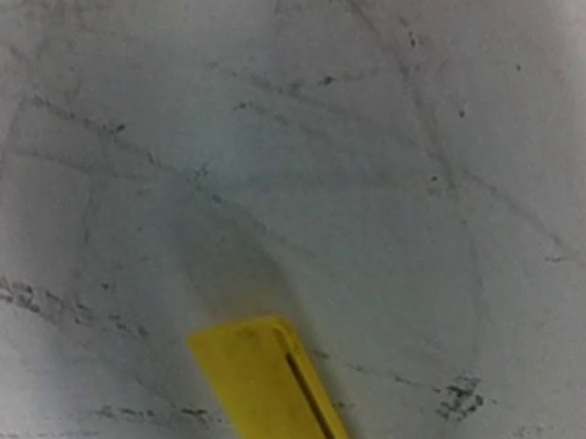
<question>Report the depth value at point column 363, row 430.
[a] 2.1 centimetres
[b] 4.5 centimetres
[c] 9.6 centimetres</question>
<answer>c</answer>
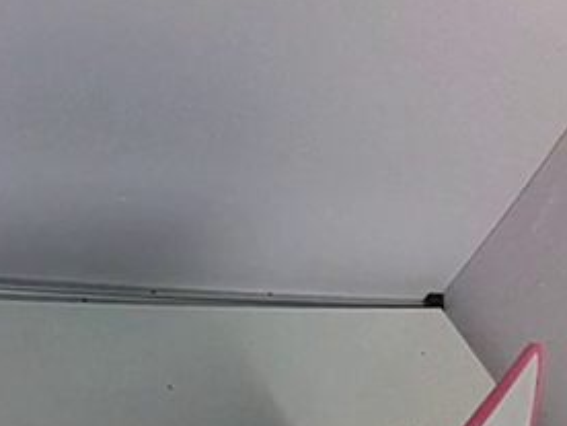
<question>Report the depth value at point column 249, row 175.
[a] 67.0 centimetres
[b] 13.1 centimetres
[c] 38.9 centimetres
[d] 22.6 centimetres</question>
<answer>a</answer>
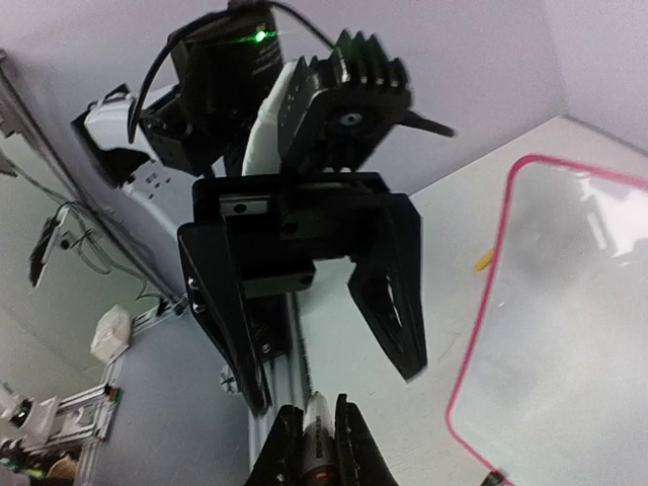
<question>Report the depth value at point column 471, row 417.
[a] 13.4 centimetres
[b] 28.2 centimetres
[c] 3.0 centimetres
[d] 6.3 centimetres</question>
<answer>b</answer>
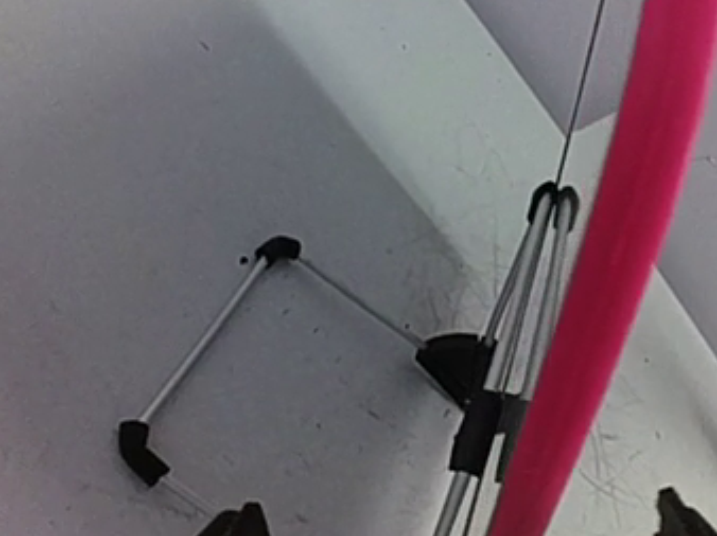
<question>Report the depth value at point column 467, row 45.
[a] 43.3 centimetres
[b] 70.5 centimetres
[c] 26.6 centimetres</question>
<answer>b</answer>
